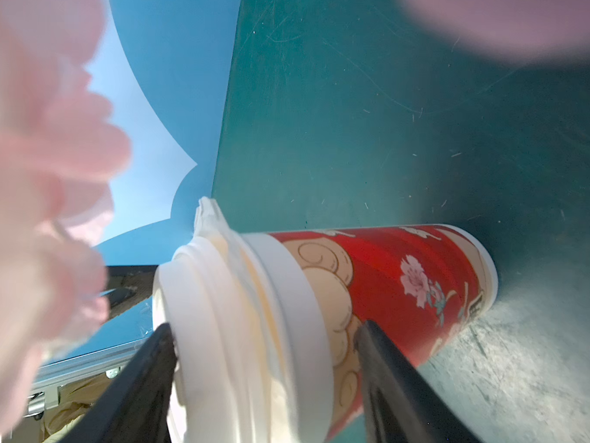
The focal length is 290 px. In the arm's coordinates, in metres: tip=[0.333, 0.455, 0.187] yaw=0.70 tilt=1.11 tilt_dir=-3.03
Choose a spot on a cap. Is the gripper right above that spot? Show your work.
Cap: at (202, 316)
Going straight down, the gripper lands at: (259, 350)
Gap right in the image ≈ -0.001 m
Gap up in the image ≈ 0.013 m
Image right, in the arm's axes = (cos(yaw), sin(yaw)) = (cos(0.70), sin(0.70)) = (0.765, 0.644)
Image up, in the arm's axes = (-sin(yaw), cos(yaw)) = (-0.644, 0.765)
Move = gap right × image right + gap up × image up = -0.001 × (0.765, 0.644) + 0.013 × (-0.644, 0.765) = (-0.009, 0.009) m
Goal = tip + move = (0.333, 0.455) + (-0.009, 0.009) = (0.324, 0.464) m
Distance to move = √((-0.009)² + 0.009²) = 0.013 m
Lined up (within 0.02 m)? 0.013 < 0.02, so yes
